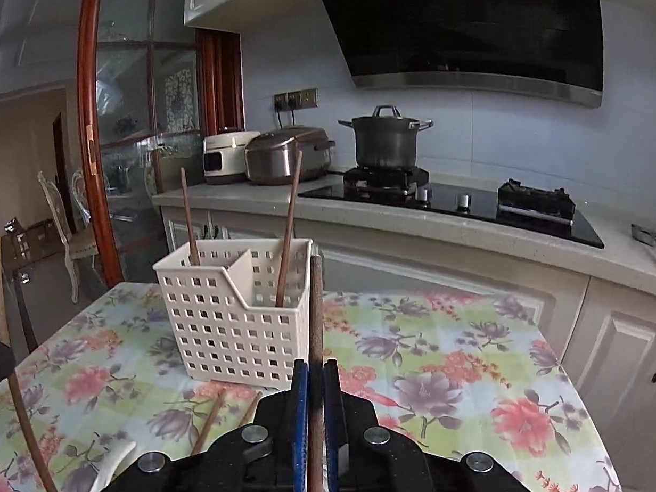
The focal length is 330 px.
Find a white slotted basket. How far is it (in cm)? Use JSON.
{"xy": [233, 336], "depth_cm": 32.2}
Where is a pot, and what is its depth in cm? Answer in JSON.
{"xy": [384, 139], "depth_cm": 84.5}
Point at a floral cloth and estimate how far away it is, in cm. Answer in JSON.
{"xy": [458, 372], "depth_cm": 35.8}
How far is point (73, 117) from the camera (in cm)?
328.8
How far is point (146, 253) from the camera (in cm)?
148.8
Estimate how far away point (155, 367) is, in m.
0.388
